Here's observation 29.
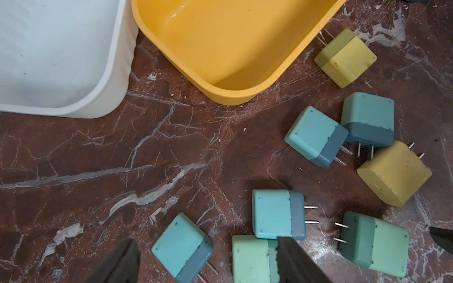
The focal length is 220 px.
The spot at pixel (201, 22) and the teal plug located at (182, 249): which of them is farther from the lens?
The spot at pixel (201, 22)

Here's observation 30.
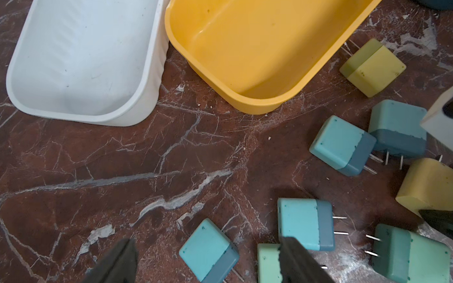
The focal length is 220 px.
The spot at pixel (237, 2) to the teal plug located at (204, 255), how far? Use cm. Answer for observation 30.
28.8 cm

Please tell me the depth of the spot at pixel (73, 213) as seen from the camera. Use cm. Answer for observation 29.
22.7 cm

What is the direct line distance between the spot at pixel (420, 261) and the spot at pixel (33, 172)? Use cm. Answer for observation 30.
41.2 cm

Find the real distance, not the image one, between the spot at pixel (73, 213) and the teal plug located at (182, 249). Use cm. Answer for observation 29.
12.8 cm

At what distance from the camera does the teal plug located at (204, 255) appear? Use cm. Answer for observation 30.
21.1 cm

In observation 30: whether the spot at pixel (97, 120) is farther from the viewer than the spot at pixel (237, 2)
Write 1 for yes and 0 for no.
0

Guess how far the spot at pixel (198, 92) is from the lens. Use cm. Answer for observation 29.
25.1 cm

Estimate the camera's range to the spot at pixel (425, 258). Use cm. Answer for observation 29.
24.2 cm

